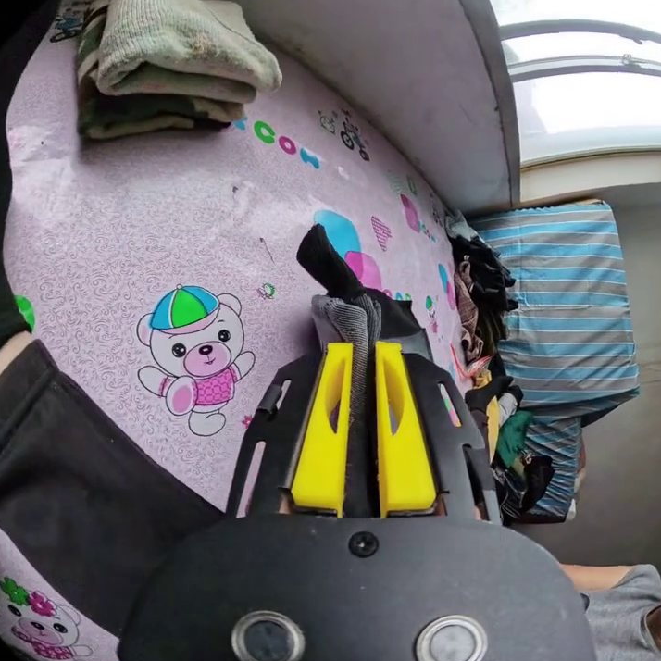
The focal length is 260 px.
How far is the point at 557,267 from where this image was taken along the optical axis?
1029mm

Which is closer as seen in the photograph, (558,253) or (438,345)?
(438,345)

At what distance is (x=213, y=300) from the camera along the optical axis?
245 mm

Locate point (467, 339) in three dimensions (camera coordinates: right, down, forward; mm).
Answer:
(550, 30, 961)

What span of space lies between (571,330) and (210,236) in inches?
61.59

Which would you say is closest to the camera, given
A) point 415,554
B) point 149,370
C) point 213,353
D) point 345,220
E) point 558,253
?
point 415,554

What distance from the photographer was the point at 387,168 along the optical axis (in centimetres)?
66.4

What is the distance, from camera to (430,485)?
5.9cm

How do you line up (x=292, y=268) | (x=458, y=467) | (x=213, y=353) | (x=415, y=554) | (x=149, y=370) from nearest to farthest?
(x=415, y=554), (x=458, y=467), (x=149, y=370), (x=213, y=353), (x=292, y=268)

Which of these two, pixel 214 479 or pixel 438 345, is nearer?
pixel 214 479

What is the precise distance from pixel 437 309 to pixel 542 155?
1305mm

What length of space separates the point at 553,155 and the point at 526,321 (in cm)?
101.8

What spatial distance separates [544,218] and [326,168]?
1.38m

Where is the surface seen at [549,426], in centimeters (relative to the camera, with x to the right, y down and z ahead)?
(130.8, 56.2, 114.2)

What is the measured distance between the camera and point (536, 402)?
112.6 cm

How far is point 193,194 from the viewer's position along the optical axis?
236 mm

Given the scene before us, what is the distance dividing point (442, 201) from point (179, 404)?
1.43 metres

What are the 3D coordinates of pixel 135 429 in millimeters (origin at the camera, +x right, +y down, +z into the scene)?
(-160, 76, 170)

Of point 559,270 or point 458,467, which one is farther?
point 559,270

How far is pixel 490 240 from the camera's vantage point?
1.26 m

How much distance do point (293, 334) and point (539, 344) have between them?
1383 millimetres

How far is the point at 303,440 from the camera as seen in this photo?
75mm

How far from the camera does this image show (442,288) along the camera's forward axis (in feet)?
2.88
